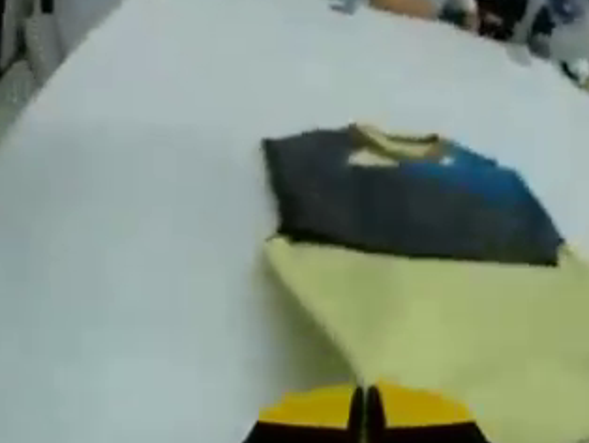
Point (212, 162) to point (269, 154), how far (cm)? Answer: 2.5 cm
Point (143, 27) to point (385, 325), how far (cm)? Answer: 21.8 cm
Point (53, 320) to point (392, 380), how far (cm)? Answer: 12.3 cm
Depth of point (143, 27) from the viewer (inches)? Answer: 8.5 in
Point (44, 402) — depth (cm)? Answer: 10.9 cm
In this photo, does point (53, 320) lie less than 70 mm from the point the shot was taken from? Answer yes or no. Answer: no
